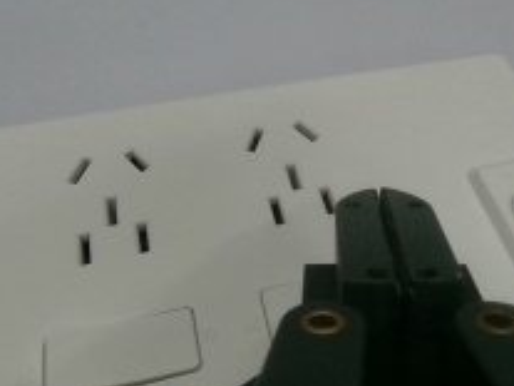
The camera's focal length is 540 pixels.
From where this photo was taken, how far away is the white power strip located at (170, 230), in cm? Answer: Around 12.8 cm
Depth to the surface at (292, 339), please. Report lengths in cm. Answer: Around 6.8 cm
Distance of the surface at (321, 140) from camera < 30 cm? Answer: Yes
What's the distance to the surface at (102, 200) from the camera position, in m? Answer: Around 0.134 m
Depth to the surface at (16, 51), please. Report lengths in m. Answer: Around 0.207 m
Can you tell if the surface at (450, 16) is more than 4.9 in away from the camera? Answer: Yes
